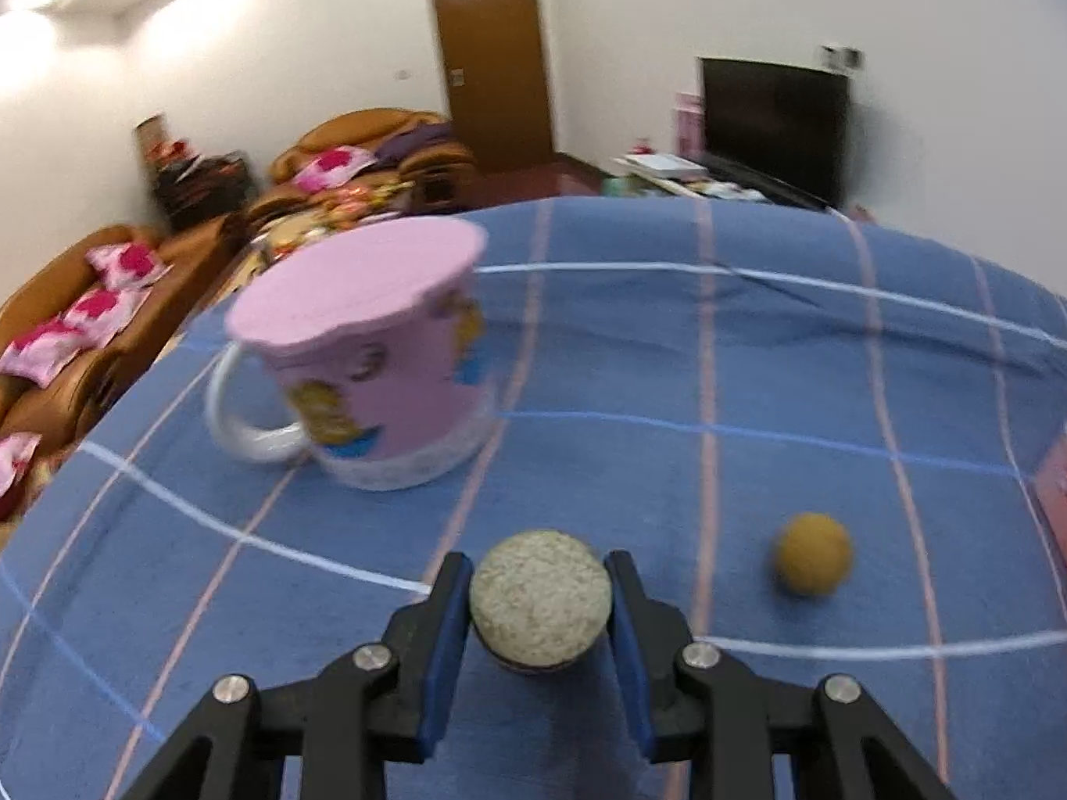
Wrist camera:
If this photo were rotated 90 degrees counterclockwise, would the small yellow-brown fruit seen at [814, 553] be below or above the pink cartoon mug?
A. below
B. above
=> B. above
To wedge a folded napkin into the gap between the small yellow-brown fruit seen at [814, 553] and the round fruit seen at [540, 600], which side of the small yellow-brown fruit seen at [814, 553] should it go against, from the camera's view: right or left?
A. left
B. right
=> A. left
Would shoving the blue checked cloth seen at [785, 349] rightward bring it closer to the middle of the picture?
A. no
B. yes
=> A. no
